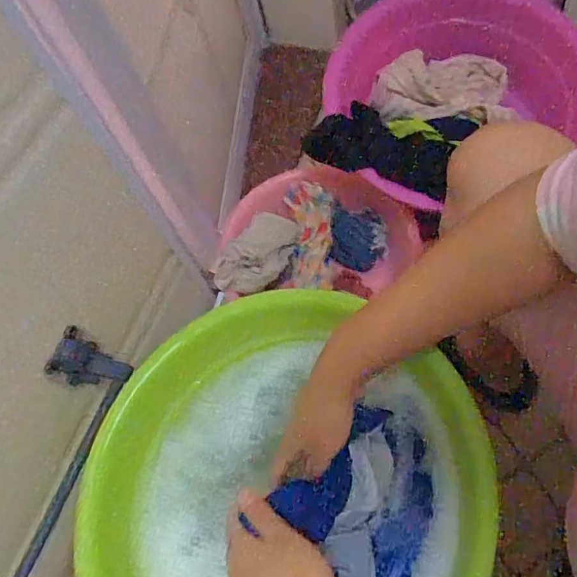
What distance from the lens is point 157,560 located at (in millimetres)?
471

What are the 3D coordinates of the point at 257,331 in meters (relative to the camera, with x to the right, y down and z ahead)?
(-0.029, 0.041, 0.528)

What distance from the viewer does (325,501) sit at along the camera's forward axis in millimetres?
462

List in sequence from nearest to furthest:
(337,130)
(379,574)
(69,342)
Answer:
(379,574) → (69,342) → (337,130)

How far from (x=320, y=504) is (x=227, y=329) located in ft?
0.605

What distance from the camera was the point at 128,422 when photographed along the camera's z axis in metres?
0.508

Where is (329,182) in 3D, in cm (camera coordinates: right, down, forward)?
(7.4, -19.3, 88.6)

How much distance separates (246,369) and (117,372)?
0.142m

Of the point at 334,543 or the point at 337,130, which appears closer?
the point at 334,543

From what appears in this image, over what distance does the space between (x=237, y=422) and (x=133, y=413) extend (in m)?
0.097

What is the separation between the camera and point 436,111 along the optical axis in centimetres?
81.0

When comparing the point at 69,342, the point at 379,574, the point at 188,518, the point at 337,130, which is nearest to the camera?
the point at 379,574

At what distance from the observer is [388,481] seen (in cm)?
46.3

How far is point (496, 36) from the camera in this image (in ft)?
2.777

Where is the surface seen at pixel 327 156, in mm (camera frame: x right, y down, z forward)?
(68, -231, 851)

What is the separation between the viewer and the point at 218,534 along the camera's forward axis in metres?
0.490

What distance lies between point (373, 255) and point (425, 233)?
0.327 ft

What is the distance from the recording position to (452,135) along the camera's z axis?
2.631ft

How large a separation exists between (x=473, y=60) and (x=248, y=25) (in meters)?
0.400

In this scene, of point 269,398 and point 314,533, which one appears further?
point 269,398

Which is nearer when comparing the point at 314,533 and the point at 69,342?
the point at 314,533

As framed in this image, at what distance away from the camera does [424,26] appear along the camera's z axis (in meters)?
0.810

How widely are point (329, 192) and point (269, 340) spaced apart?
0.432 metres
